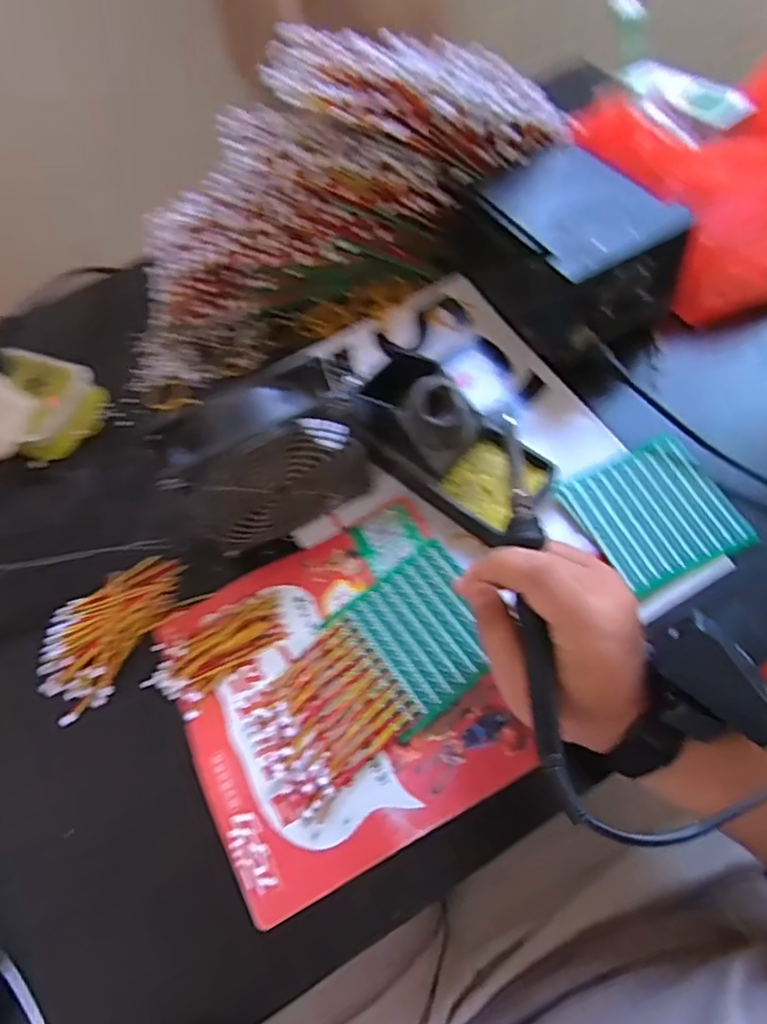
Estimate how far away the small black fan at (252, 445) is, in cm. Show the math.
Endpoints: (158, 482), (359, 385)
True size ≈ 15.0 cm
Size in the image = √((359 - 158)² + (482 - 385)²) = 223 px
Focal length ≈ 610 px
Distance = focal length × true size / size in the image = 610 × 15.0 / 223 = 41.0 cm
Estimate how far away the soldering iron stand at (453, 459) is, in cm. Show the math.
Endpoints: (364, 383), (514, 515)
True size ≈ 14.0 cm
Size in the image = √((514 - 364)² + (515 - 383)²) = 200 px
Distance = focal length × true size / size in the image = 610 × 14.0 / 200 = 42.7 cm
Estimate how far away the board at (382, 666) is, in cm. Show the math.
Endpoints: (261, 765), (463, 604)
True size ≈ 16.7 cm
Size in the image = √((463 - 261)² + (765 - 604)²) = 258 px
Distance = focal length × true size / size in the image = 610 × 16.7 / 258 = 39.5 cm
